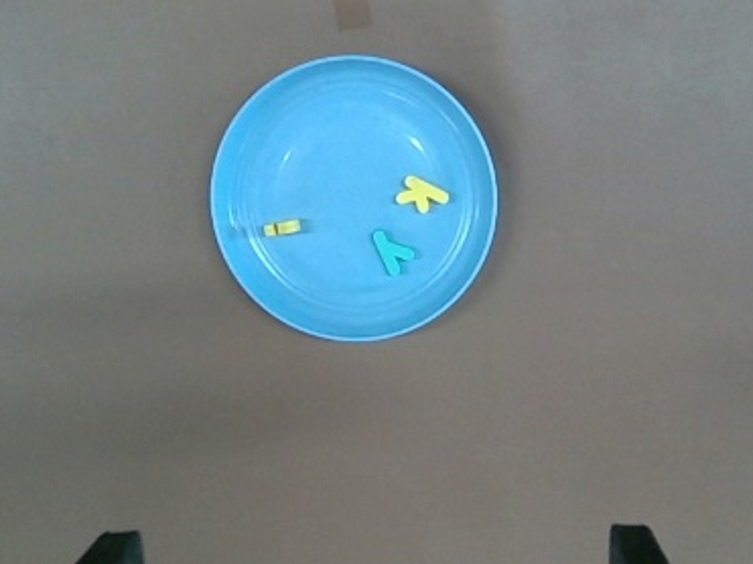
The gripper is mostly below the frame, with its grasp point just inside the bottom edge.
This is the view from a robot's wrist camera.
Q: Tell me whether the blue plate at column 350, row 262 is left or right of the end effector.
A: left
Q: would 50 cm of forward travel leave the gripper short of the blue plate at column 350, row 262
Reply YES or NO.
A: NO
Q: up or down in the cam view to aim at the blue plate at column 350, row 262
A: up
